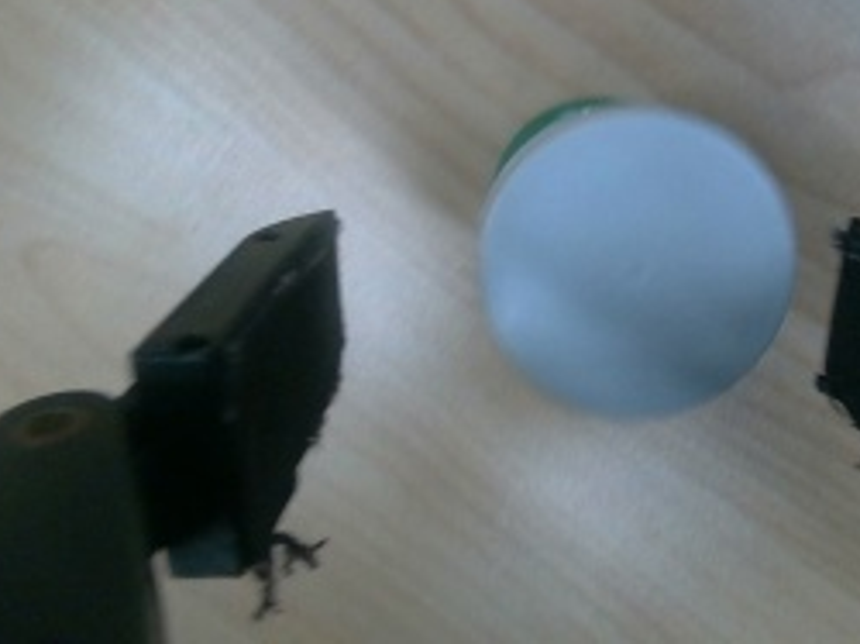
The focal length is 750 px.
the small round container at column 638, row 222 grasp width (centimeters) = 3.9
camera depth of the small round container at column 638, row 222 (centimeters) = 9.4
